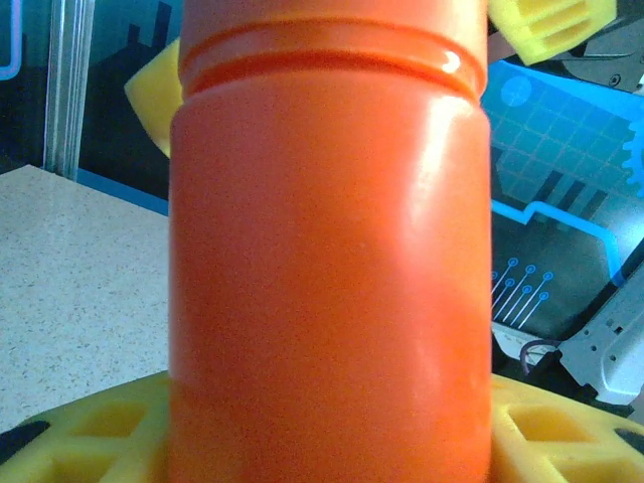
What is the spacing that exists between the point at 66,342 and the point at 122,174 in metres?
0.392

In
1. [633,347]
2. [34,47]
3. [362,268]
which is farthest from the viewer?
[34,47]

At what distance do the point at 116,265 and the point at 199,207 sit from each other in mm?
518

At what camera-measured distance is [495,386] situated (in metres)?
0.074

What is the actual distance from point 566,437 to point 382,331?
0.041m

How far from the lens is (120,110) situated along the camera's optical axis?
0.642 m

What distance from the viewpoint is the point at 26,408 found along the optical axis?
32.1 cm

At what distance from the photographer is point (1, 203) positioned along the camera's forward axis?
0.524 m

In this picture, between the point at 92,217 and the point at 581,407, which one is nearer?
the point at 581,407

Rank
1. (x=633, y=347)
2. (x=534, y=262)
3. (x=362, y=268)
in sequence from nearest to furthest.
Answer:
(x=362, y=268) → (x=633, y=347) → (x=534, y=262)

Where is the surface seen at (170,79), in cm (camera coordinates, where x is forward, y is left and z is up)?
(10.7, 4.2, 4.4)

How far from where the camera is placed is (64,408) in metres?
0.066

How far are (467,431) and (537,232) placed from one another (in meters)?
0.719

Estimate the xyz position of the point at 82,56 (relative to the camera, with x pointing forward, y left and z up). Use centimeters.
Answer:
(59.6, 36.9, 28.3)

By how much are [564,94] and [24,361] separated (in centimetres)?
75.0

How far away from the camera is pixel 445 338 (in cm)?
5.3

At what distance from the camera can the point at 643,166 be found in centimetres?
62.1

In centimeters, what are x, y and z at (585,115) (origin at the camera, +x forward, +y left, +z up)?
(59.2, -40.2, 19.2)

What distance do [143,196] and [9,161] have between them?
0.636 ft

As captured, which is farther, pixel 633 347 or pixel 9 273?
pixel 9 273

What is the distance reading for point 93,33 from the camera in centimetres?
59.2

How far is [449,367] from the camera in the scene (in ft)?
0.173

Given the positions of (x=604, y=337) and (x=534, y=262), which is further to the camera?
(x=534, y=262)
